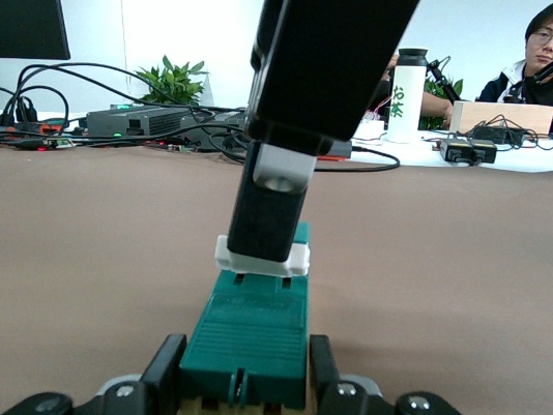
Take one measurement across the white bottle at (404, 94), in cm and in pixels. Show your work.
Physical size ≈ 6.8 cm
Edge pixels: (391, 92), (421, 97)
Size in pixels = sqrt((421 - 391)^2 + (97 - 92)^2) = 30 px
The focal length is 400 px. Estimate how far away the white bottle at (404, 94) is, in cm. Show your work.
Distance from the camera = focal length * physical size / size in pixels = 400 * 6.8 / 30 = 90.7 cm
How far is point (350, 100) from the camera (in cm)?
12.6
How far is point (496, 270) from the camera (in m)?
0.285
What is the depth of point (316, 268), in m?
0.278
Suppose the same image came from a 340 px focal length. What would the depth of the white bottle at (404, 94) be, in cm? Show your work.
Distance from the camera = focal length * physical size / size in pixels = 340 * 6.8 / 30 = 77.1 cm
